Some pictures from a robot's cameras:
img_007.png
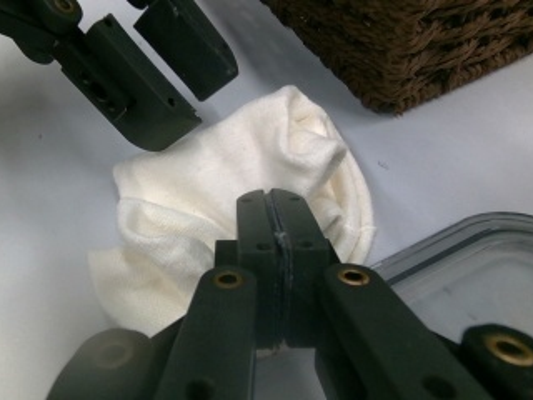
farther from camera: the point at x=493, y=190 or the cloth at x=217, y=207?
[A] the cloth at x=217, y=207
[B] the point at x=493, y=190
[B]
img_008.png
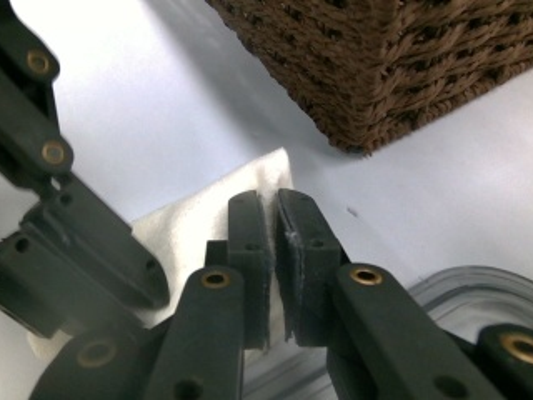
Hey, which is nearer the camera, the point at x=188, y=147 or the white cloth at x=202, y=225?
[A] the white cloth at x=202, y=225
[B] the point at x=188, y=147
[A]
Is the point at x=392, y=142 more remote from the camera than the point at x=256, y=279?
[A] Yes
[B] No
[A]
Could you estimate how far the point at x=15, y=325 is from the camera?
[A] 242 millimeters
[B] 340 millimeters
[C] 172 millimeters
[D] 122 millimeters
[D]
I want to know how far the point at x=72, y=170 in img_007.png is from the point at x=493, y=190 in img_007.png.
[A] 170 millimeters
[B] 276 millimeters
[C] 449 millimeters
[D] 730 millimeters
[A]
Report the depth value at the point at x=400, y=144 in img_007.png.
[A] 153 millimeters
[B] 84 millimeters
[A]
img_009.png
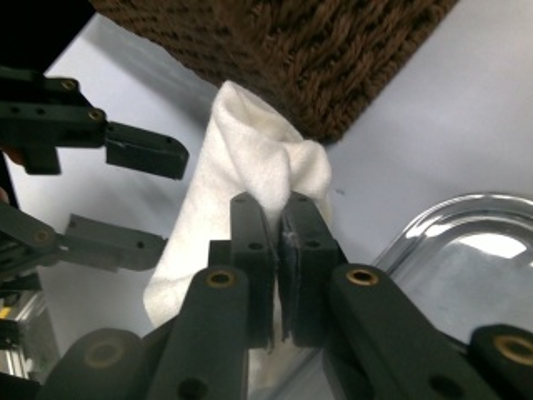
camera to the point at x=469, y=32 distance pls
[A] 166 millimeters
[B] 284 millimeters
[A]
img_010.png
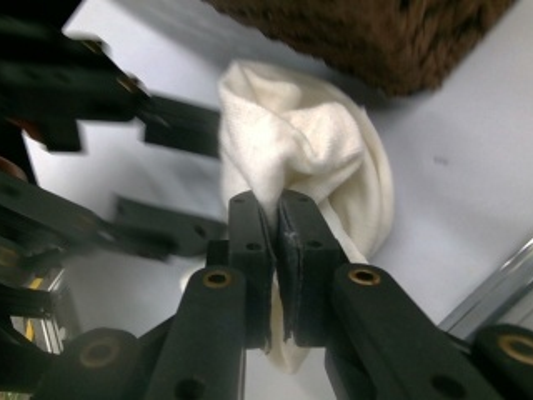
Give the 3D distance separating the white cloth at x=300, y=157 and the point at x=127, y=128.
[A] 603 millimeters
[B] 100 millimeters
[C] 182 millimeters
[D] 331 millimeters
[C]
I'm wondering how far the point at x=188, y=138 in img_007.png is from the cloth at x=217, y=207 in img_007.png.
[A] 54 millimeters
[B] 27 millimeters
[B]
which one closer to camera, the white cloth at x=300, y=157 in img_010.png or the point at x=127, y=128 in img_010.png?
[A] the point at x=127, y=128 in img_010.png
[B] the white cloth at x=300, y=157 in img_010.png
[B]
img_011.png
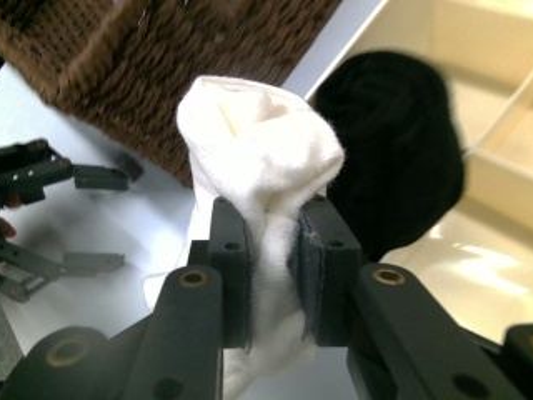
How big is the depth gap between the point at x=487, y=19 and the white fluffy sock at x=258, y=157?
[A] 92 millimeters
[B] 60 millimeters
[A]
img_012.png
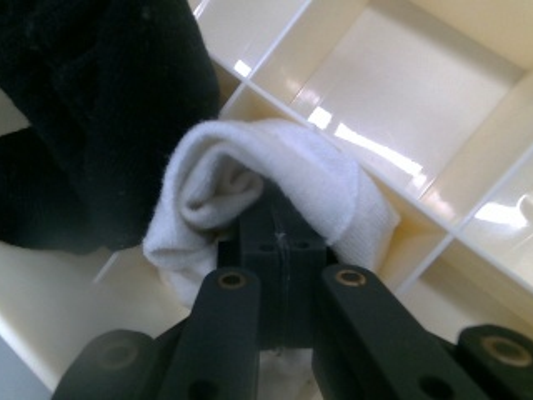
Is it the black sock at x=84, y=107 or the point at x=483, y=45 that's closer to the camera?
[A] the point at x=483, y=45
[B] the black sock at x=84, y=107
[B]
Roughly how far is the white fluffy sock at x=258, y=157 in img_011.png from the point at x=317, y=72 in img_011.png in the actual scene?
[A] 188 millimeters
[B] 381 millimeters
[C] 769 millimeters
[A]
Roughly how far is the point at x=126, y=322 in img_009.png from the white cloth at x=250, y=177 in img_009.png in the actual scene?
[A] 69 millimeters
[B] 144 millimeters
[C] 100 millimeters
[B]
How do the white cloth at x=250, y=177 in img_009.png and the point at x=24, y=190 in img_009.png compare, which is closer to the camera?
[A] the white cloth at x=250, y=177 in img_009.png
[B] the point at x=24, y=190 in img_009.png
[A]
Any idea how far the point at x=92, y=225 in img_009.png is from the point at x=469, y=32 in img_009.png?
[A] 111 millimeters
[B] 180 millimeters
[B]
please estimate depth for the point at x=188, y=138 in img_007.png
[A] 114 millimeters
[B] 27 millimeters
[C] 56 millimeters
[A]
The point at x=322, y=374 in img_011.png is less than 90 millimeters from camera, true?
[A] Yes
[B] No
[B]
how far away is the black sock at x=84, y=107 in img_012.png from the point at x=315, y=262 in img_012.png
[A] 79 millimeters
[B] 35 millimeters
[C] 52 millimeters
[C]
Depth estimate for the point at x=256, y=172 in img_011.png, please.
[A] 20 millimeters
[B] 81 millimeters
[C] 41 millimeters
[B]
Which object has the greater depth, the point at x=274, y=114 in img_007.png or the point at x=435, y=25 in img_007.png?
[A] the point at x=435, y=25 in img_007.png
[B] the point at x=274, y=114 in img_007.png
[A]
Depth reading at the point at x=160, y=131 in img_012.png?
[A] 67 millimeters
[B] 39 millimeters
[A]
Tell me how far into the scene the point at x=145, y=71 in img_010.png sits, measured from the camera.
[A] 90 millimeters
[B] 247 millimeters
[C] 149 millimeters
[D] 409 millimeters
[B]
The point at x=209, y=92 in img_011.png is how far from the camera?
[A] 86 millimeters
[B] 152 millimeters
[A]
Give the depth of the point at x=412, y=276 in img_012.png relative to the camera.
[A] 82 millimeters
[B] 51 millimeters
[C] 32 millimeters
[A]
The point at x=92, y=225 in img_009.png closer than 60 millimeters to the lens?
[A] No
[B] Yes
[A]
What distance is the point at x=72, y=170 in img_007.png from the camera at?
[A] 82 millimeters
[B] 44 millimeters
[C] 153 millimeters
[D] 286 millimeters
[C]
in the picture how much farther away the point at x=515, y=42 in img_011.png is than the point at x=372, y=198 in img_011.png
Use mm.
32 millimeters.
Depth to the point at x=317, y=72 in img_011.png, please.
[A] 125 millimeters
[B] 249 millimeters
[B]
